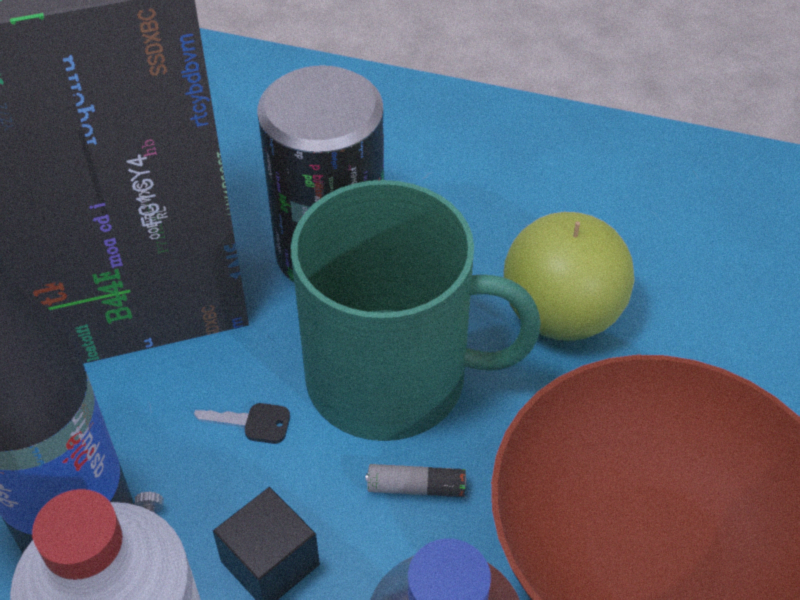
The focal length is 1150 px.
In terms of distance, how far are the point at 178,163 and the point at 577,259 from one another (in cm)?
21.3

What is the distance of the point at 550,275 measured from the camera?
609 millimetres

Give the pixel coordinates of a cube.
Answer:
[267,546]

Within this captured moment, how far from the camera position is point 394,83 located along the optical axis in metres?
0.794

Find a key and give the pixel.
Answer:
(254,421)

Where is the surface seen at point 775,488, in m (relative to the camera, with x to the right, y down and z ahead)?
(0.187, 0.094, 0.573)

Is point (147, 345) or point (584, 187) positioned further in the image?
point (584, 187)

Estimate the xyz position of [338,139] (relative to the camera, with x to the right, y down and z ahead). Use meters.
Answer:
(-0.031, -0.082, 0.584)

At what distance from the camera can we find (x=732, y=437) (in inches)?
23.14

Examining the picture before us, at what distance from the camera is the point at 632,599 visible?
553 mm

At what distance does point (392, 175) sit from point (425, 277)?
0.422ft

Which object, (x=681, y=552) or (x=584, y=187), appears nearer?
(x=681, y=552)

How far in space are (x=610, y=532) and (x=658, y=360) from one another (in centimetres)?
9.0

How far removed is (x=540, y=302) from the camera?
61.5 centimetres

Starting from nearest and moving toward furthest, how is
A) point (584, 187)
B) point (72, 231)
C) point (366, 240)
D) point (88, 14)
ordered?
point (88, 14), point (72, 231), point (366, 240), point (584, 187)

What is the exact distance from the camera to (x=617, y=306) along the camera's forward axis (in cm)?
62.1

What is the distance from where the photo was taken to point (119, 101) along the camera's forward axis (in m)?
0.513

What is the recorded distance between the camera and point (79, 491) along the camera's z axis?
0.426 meters

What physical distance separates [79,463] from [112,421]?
116mm
